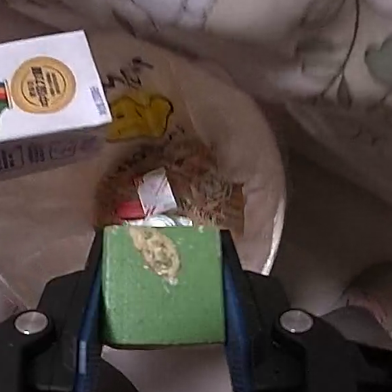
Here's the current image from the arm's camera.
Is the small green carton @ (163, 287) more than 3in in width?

No.

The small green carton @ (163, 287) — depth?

Approximately 3.7in.

